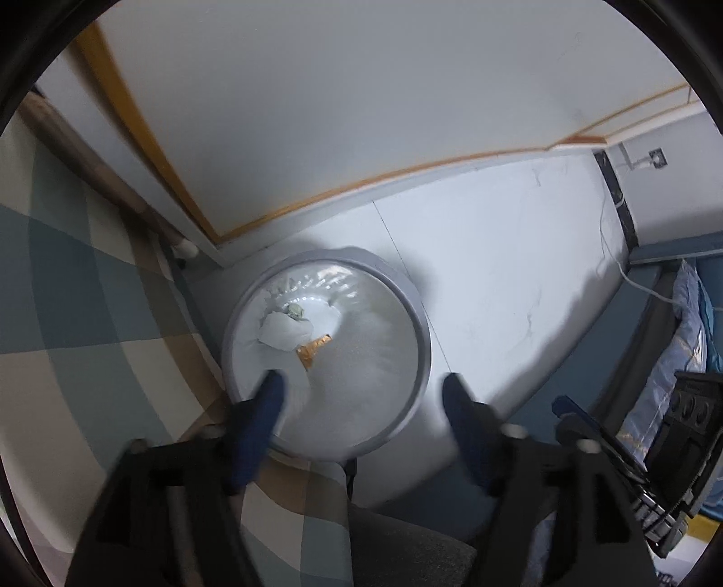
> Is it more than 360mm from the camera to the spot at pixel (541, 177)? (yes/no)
yes
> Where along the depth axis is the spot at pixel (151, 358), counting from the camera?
approx. 133mm
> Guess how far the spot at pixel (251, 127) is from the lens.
approx. 147mm
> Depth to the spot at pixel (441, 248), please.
approx. 551mm
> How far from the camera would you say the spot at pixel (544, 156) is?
approx. 645mm
